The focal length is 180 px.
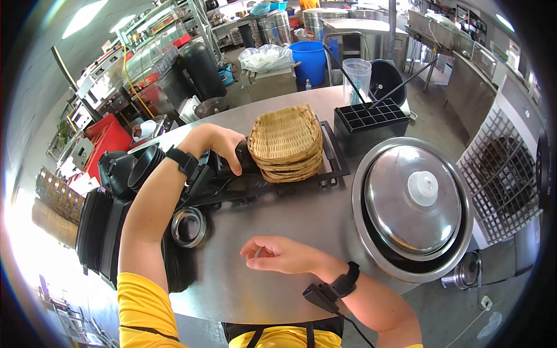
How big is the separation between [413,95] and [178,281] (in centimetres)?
261.3

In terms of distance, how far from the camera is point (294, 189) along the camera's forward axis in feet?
1.364

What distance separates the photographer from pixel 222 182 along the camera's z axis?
43.4cm

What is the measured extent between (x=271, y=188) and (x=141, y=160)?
0.399 m

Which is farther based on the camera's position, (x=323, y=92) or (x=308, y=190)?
(x=323, y=92)

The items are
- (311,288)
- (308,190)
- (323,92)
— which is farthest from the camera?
(323,92)

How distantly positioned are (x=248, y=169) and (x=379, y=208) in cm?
28.1

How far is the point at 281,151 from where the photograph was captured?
380 mm

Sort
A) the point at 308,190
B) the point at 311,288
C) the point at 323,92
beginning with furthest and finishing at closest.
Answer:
the point at 323,92, the point at 308,190, the point at 311,288

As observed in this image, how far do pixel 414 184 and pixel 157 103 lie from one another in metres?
2.260

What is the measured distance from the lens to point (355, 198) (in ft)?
0.858

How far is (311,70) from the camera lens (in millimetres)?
1808

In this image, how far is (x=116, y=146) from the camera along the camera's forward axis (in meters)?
1.208

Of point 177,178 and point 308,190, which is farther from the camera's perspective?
point 308,190

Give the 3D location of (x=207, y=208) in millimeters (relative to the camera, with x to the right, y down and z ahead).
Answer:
(-180, 101, 428)

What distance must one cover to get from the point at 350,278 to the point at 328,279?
0.115 feet

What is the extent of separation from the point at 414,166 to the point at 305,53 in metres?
1.878

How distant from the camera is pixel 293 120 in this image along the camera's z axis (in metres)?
0.421

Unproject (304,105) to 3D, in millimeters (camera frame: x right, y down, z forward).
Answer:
(64, -153, 409)

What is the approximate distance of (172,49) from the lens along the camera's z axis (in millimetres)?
1471

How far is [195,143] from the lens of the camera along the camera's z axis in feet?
0.945

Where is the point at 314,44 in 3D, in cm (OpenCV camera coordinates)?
(41.4, -140.6, 162.6)
